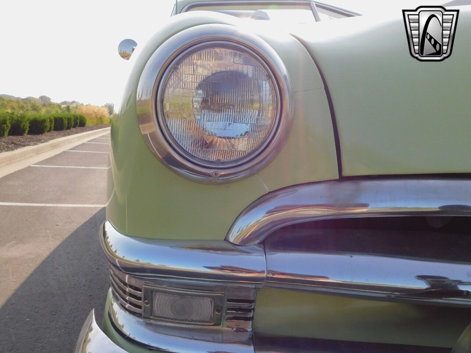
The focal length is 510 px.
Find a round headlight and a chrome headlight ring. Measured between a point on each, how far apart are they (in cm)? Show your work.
Round headlight: at (215, 102), depth ~ 74.5 cm
Chrome headlight ring: at (156, 110), depth ~ 74.5 cm
Offset in the image plane ~ 8.7 cm
Depth offset = 74.5 - 74.5 = 0.0 cm
Straight-line distance = sqrt(offset in the image plane**2 + depth offset**2) = sqrt(8.7**2 + 0.0**2) = 8.7 cm
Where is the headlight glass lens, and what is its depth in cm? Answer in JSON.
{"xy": [219, 105], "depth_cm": 74.6}
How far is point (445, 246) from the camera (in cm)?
78.2
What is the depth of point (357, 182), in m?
0.759
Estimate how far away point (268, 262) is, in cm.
74.0
